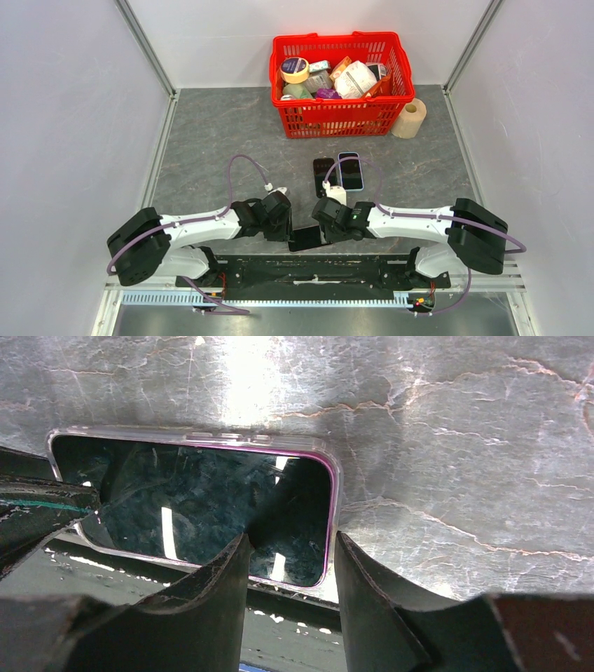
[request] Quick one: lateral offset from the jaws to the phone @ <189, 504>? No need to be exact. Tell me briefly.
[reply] Around 51 mm to the left.
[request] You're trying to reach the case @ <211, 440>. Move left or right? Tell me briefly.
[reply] Going by the photo, left.
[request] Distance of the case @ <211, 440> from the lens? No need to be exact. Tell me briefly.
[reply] Around 137 mm.
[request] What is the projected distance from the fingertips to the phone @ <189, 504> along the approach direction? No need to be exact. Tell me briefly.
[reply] Roughly 16 mm.
